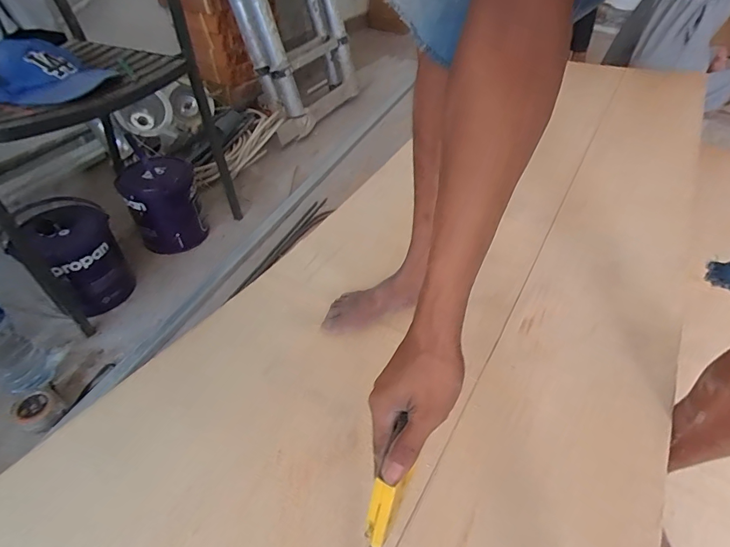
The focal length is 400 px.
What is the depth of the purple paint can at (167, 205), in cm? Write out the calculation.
Edges: (144, 158), (190, 249)
Physical span ~ 26.4 cm
Apparent span = sqrt((190 - 144)**2 + (249 - 158)**2) = 102 px
Distance from the camera = focal length * physical span / apparent span = 400 * 26.4 / 102 = 103.5 cm
